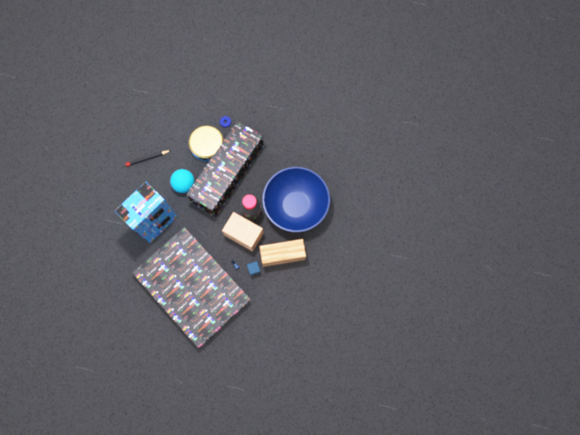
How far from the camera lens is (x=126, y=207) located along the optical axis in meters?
1.213

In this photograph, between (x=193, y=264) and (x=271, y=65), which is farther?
(x=271, y=65)

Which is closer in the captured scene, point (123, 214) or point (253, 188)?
point (123, 214)

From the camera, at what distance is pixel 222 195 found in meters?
1.318

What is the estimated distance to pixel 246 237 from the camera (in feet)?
4.287

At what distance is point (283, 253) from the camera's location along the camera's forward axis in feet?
4.281

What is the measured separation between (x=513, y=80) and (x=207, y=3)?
832 millimetres

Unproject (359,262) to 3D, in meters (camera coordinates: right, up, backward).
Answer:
(0.166, -0.109, -1.353)

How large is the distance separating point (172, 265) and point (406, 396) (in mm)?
615

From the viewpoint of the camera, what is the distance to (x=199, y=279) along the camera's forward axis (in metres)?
1.313

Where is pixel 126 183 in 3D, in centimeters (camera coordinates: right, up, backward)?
(-40.3, 8.3, -139.2)

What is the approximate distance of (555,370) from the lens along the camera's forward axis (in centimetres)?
130.0

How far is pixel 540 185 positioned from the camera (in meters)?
1.403

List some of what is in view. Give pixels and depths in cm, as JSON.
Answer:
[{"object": "box", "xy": [146, 212], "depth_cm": 121.1}, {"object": "pencil", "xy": [146, 158], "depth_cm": 139.8}]

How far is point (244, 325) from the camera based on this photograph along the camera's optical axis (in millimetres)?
1316

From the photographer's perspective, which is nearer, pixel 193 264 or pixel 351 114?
pixel 193 264

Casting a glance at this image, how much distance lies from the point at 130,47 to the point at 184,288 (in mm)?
657

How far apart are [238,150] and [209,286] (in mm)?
327
